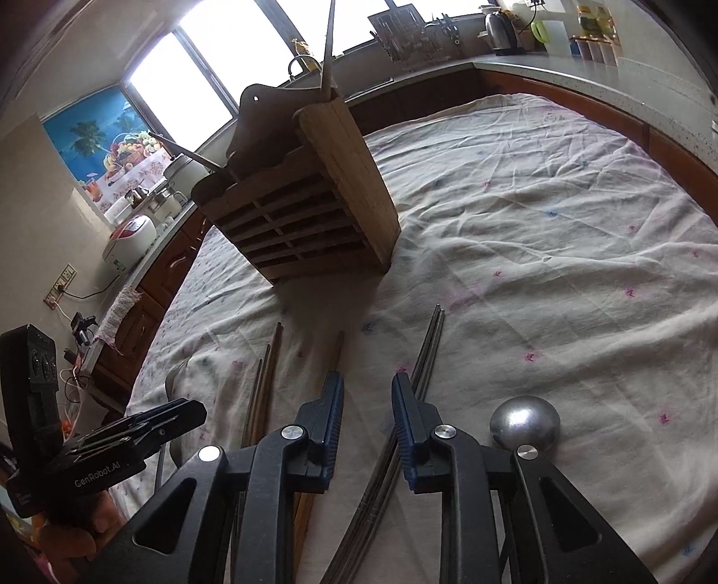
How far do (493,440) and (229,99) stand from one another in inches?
91.80

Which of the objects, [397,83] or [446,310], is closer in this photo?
[446,310]

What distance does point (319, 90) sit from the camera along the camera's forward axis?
160 mm

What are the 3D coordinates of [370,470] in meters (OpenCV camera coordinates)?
(0.003, 0.086, 0.130)

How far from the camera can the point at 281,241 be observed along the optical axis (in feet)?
0.746

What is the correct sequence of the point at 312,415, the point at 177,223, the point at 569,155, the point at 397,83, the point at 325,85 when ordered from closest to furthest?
the point at 312,415 → the point at 325,85 → the point at 569,155 → the point at 397,83 → the point at 177,223

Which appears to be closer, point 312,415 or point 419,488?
point 419,488

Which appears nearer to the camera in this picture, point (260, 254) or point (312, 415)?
point (312, 415)

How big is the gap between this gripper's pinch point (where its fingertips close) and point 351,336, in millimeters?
69

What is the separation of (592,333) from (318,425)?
0.479 feet

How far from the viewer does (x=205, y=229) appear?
120.6cm

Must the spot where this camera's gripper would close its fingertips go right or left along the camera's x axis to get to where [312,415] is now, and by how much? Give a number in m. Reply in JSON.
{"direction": "left", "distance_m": 0.019}

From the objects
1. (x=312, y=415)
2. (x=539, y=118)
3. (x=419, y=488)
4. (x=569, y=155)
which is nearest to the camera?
(x=419, y=488)

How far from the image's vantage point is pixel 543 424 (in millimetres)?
101

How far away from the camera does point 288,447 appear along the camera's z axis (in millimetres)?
70

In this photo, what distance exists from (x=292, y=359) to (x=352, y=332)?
0.053m

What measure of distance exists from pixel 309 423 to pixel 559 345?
0.130 m

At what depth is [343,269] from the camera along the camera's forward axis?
23.9 cm

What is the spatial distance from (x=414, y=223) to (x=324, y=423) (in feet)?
0.674

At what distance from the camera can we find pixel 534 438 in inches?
3.94

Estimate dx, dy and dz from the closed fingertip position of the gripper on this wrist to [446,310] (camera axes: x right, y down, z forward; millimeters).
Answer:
(51, -35, 43)

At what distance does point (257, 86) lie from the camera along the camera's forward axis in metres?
0.166

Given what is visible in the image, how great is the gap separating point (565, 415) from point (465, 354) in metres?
0.067

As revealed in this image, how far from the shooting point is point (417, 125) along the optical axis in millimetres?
404

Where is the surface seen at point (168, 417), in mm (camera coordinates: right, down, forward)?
(-127, 71, 135)

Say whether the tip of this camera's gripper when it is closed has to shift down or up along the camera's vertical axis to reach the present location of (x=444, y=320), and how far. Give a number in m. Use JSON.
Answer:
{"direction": "up", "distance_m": 0.029}

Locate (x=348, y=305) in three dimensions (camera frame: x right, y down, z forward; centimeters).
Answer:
(-1.2, -0.2, 21.6)
